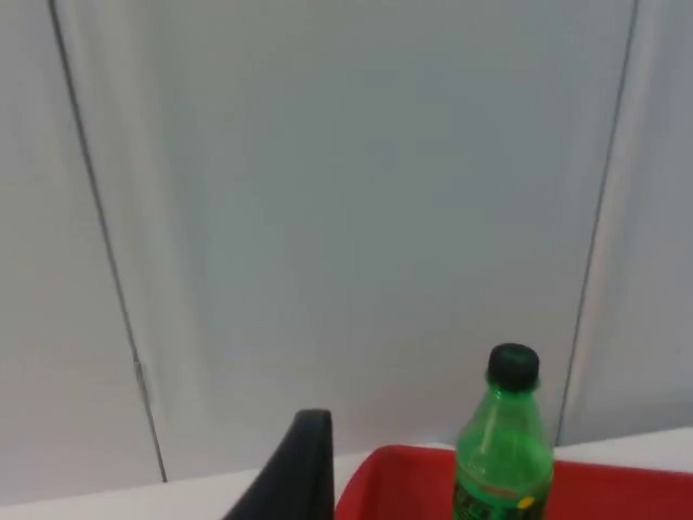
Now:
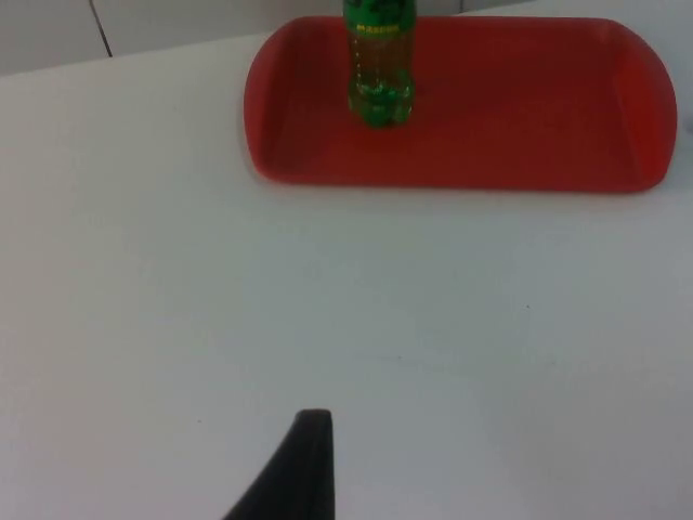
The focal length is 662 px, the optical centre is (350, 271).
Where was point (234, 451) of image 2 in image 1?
out of view
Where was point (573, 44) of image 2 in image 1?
out of view
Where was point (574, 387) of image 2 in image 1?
out of view
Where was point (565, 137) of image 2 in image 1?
out of view
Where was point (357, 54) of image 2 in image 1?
out of view
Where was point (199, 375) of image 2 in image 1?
out of view
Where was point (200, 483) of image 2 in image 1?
out of view
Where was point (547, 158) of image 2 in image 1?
out of view
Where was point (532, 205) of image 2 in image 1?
out of view
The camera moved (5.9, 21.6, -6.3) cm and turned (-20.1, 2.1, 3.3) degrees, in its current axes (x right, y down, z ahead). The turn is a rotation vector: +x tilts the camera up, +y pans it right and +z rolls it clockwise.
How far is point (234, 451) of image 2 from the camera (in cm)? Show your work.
Match in image 1: out of view, so can't triangulate
Depth ≈ 42.5 cm
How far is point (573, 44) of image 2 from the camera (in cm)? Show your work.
Match in image 1: out of view, so can't triangulate
Depth ≈ 68.5 cm
